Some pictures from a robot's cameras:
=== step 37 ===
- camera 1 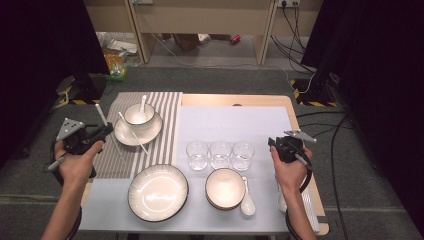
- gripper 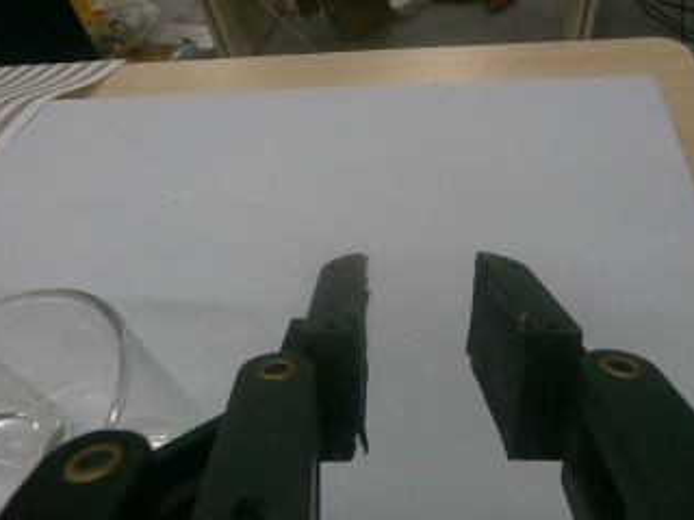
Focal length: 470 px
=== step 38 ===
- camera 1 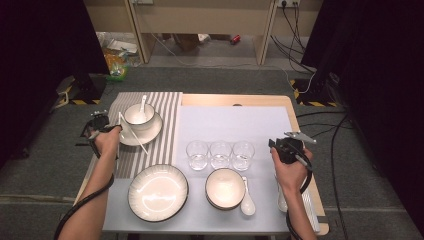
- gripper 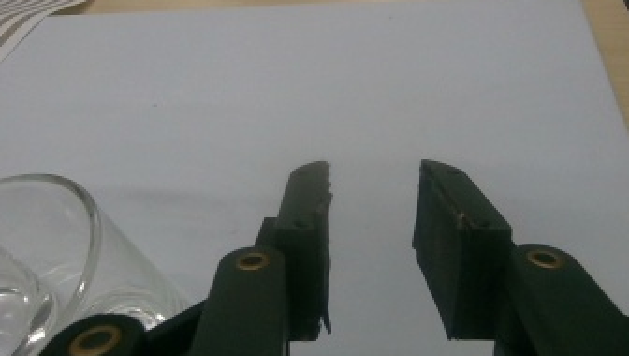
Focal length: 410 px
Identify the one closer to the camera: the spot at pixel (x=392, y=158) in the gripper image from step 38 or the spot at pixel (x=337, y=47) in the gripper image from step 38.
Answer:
The spot at pixel (x=392, y=158) in the gripper image from step 38
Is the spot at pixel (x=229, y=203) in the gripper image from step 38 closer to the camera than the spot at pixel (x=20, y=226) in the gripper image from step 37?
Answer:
Yes
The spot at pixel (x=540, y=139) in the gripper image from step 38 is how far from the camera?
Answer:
209 mm
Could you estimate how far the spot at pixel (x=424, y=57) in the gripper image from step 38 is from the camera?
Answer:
264 mm
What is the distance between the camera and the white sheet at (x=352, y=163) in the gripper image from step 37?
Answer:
283 mm
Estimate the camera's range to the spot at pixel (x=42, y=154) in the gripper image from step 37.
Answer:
354 mm
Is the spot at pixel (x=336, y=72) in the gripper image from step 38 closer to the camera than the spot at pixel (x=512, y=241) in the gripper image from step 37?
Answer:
No
